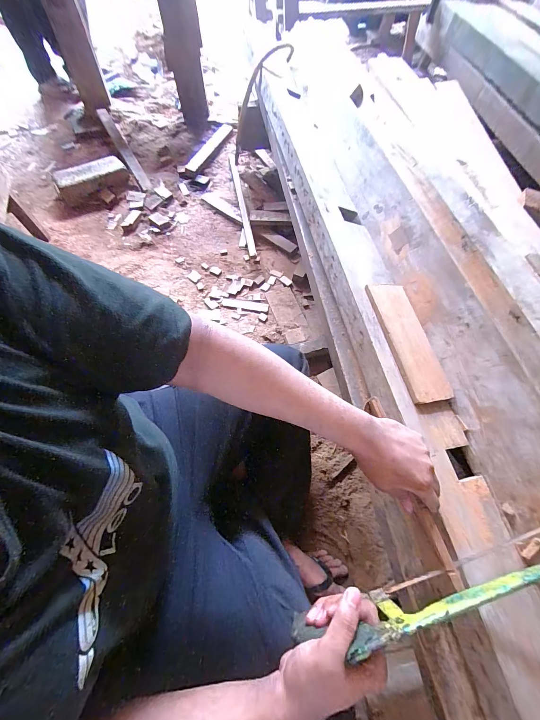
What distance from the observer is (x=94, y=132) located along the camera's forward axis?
1.45 metres

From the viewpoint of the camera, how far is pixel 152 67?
1.82 m

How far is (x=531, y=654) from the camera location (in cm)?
37.6

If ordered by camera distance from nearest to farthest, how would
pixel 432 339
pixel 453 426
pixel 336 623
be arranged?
pixel 336 623 → pixel 453 426 → pixel 432 339

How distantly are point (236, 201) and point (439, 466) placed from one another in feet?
3.99

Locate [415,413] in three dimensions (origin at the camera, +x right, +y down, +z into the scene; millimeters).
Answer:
(242, 88, 480)

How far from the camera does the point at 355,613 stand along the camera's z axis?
26.6cm

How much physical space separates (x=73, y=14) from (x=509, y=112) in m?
1.92

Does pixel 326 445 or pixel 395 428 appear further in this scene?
pixel 326 445

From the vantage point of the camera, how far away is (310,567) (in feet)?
2.09

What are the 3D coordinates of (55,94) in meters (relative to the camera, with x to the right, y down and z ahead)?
(-1.164, -1.441, 1.569)

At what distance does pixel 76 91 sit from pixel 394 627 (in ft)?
7.83

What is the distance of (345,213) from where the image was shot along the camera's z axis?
2.492 ft

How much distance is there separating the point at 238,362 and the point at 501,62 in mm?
1432

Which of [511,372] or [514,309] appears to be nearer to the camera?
[511,372]

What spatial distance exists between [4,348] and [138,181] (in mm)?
1362

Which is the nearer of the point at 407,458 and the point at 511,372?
the point at 407,458

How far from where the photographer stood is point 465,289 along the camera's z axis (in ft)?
1.83

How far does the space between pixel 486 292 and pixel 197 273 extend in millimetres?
858

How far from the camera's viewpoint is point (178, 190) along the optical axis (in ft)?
4.10

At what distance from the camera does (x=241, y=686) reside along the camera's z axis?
294 millimetres

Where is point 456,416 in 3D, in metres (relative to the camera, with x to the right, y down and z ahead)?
(0.342, 0.103, 0.529)

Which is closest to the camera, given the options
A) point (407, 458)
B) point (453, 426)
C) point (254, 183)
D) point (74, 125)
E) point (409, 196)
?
point (407, 458)
